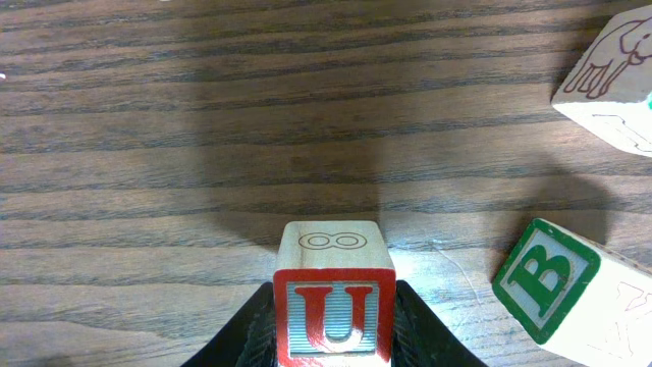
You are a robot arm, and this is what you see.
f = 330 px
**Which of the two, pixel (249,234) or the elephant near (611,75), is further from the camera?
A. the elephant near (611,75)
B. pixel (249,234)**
B

